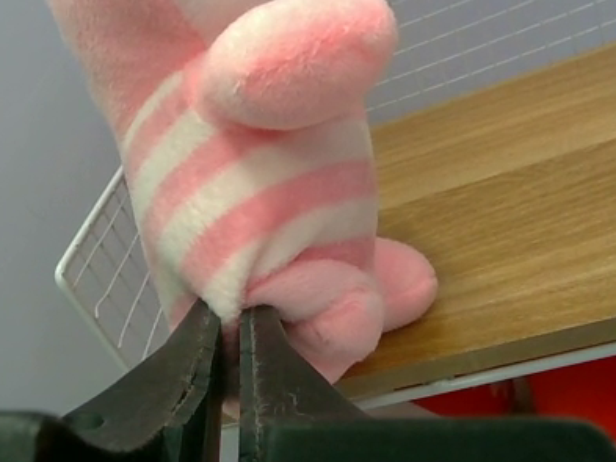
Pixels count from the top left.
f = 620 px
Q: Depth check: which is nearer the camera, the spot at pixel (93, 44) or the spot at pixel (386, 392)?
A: spot at pixel (93, 44)
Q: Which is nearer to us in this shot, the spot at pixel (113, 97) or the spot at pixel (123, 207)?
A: spot at pixel (113, 97)
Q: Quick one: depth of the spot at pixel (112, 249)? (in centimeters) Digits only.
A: 21.9
